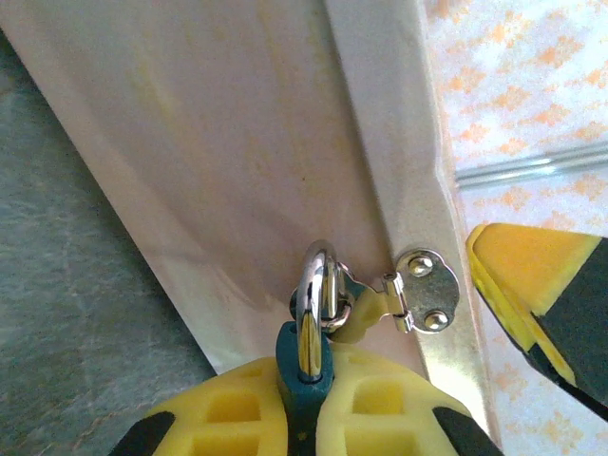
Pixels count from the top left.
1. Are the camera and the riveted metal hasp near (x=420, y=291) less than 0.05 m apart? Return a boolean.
False
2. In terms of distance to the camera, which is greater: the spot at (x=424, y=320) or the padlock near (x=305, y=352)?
The spot at (x=424, y=320).
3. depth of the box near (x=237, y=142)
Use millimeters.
88 mm.
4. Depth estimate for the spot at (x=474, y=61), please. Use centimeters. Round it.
55 cm.
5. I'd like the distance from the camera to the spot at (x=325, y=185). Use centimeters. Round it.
9 cm.
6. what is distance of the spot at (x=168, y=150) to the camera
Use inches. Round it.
4 in.
